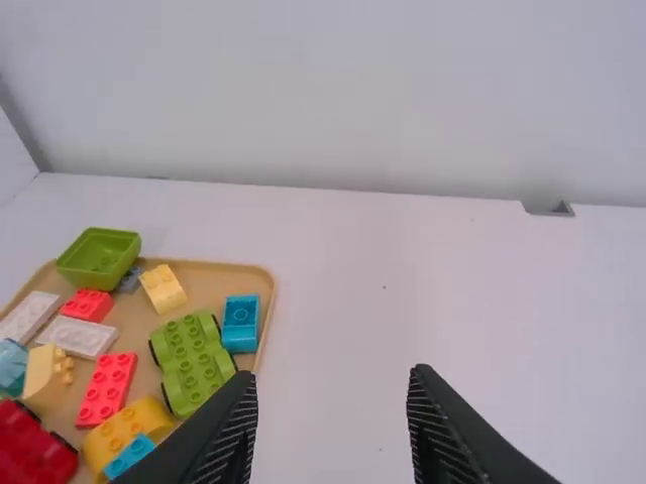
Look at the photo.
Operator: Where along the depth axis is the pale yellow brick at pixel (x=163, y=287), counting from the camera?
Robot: around 40.2 centimeters
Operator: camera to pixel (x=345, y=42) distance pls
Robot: around 46.2 centimeters
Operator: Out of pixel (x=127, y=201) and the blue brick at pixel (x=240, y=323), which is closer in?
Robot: the blue brick at pixel (x=240, y=323)
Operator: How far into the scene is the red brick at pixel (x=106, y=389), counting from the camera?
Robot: around 33.1 centimeters
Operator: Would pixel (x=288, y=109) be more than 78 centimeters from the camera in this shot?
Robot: no
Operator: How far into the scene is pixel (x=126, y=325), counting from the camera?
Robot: around 39.1 centimeters
